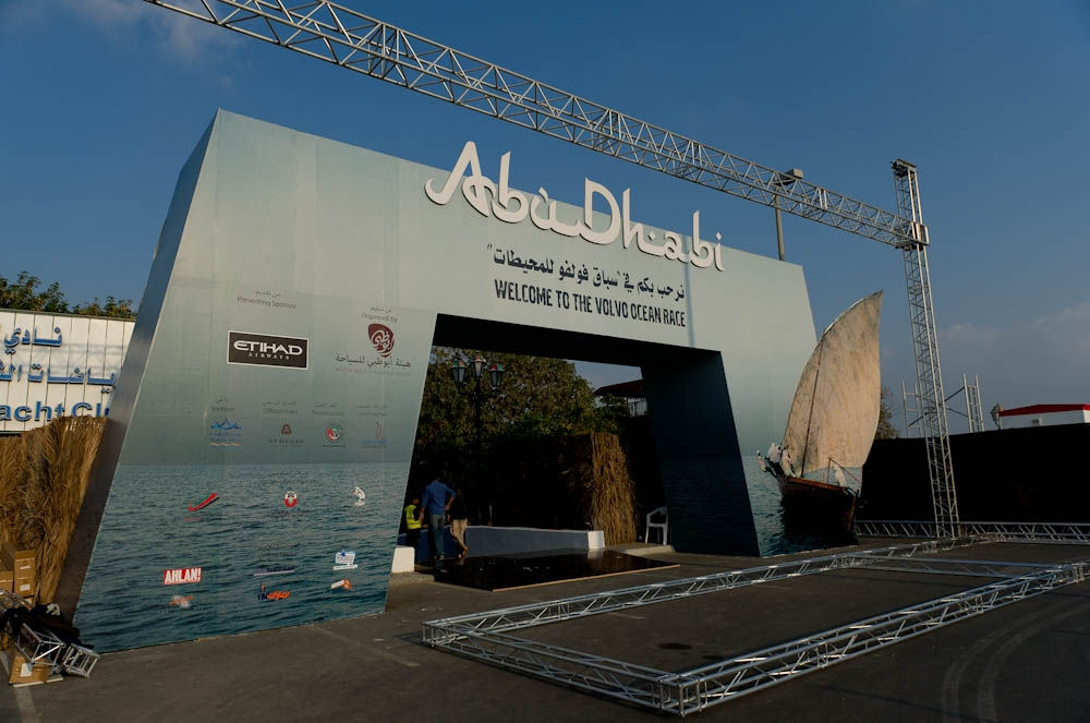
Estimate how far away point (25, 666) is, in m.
5.72
